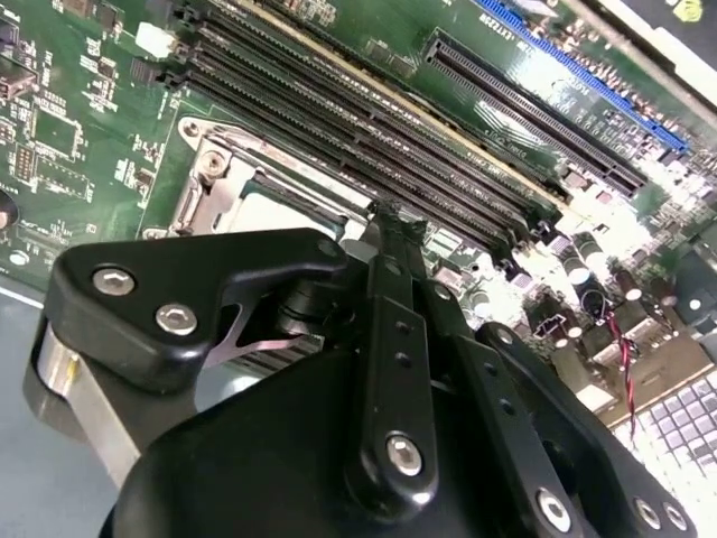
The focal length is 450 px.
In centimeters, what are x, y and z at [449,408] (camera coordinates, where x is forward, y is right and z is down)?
(8.6, 1.8, 2.7)

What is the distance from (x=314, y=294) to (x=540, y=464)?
0.193 ft

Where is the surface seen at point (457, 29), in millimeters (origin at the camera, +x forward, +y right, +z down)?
(137, 31, -73)

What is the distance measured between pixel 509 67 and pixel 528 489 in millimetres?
127

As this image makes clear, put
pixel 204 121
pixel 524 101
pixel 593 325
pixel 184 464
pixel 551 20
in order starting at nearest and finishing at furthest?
pixel 184 464 < pixel 551 20 < pixel 524 101 < pixel 204 121 < pixel 593 325

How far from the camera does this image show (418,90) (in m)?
0.148

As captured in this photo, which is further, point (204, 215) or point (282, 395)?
point (204, 215)

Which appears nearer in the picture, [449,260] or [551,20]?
[551,20]

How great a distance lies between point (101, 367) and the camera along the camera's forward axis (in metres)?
0.070

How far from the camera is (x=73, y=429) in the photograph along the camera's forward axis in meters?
0.079

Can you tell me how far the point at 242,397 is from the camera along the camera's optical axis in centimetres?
6.8

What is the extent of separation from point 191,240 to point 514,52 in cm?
11.5

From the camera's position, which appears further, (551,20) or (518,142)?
(518,142)

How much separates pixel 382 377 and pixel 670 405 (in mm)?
161

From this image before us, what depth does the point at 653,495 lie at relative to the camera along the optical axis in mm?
80

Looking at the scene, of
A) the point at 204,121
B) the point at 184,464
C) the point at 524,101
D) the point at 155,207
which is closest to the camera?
the point at 184,464

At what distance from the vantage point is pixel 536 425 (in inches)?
3.85

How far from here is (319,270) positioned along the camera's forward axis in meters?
0.105

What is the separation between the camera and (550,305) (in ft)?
0.641

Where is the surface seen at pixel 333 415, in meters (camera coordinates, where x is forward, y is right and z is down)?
(0.072, -0.004, 0.024)

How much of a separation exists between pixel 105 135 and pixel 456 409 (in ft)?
0.519

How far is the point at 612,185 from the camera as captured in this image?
0.504 feet

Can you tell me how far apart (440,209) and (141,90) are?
116 millimetres
